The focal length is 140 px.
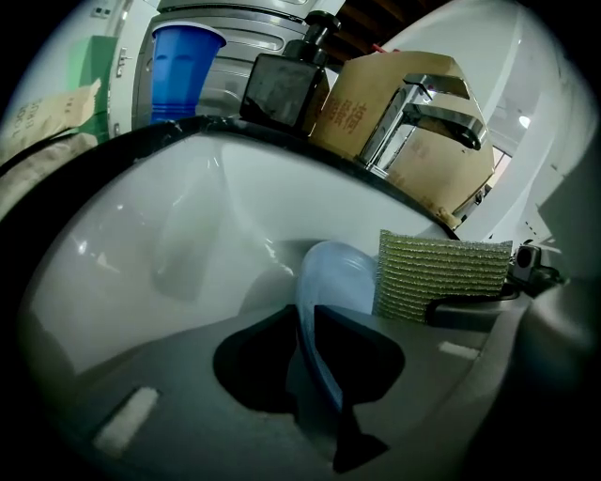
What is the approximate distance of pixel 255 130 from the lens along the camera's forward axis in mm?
102

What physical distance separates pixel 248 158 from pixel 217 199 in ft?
0.167

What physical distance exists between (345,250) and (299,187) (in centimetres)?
9.0

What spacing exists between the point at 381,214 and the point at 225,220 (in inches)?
8.40

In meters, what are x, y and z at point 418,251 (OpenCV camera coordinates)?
(0.102, 0.013, 0.106)

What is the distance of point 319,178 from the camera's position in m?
0.150

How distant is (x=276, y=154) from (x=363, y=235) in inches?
6.85

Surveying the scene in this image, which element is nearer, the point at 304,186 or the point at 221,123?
the point at 221,123

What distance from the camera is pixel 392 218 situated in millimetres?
211

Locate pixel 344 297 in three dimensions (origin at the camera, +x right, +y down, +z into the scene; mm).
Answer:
(46, 68, 149)

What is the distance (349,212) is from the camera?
18.7 centimetres

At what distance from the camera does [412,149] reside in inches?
9.05

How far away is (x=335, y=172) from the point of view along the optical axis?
0.149 m

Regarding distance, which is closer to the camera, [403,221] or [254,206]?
[254,206]

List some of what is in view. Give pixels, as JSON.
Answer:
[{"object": "soap dispenser", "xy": [286, 84]}, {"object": "cardboard box", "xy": [376, 104]}, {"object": "scrubber", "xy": [442, 274]}]

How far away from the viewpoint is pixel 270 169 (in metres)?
0.134

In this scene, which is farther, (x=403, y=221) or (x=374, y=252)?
(x=374, y=252)

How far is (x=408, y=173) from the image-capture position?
278 millimetres
